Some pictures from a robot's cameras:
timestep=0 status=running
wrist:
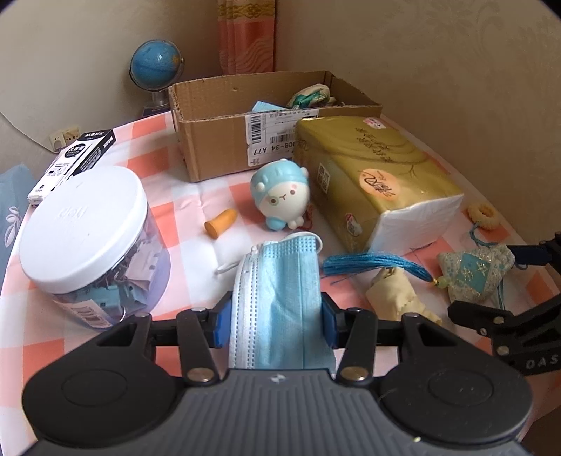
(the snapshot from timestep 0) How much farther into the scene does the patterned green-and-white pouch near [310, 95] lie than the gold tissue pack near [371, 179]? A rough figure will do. 113 mm
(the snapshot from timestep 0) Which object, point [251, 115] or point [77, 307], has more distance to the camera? Point [251, 115]
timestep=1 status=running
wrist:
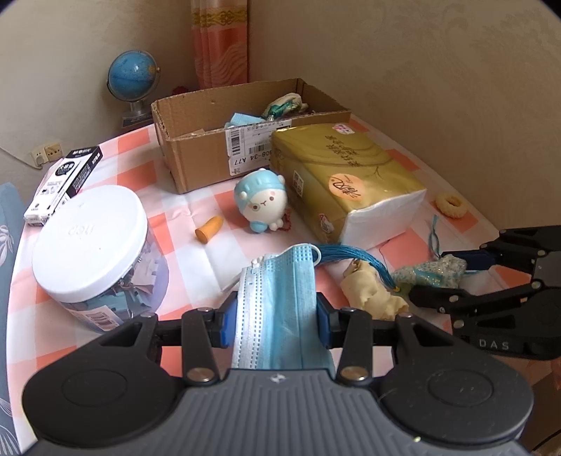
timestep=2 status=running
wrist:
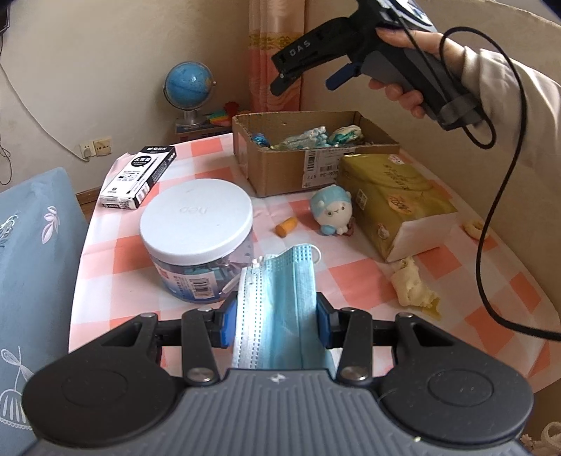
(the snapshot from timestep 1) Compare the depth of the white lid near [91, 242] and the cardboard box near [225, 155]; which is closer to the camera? The white lid
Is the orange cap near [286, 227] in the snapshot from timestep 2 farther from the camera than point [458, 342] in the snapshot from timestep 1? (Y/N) Y
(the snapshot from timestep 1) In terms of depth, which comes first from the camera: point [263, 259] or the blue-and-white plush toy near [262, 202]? Point [263, 259]
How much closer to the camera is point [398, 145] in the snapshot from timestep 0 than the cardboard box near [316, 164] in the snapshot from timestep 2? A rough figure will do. 125 mm
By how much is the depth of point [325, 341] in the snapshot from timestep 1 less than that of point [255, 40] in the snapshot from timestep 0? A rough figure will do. 533 mm
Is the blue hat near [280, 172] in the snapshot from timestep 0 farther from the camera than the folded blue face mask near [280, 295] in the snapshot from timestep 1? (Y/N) Y
